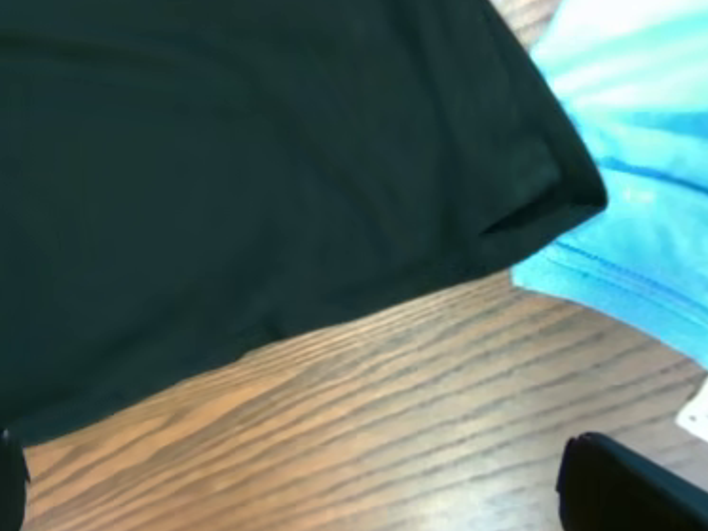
What is the depth gap between the gripper fingertips and the black cloth at [112, 135], along the approach direction only?
240 millimetres
Align with the black cloth at [112, 135]: left or right?
left
